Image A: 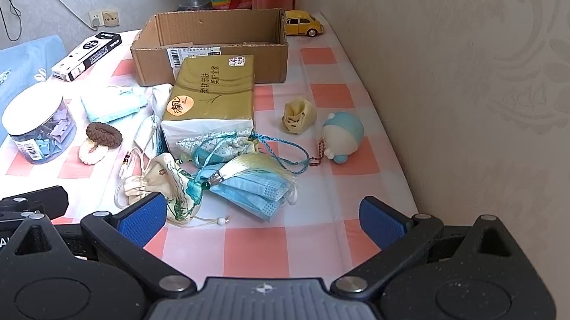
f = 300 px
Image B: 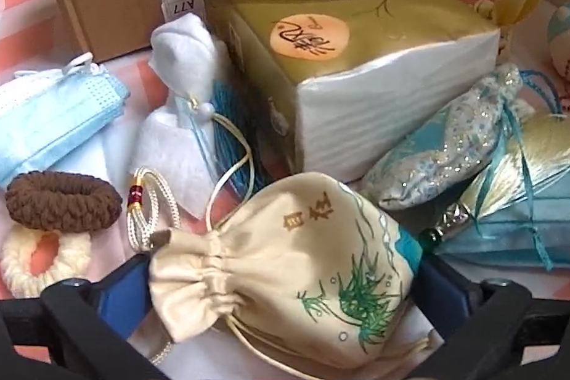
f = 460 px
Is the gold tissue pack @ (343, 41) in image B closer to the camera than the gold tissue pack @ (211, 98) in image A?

Yes.

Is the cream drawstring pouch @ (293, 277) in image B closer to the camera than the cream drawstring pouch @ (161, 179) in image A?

Yes.

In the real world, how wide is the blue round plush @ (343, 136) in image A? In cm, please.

4.6

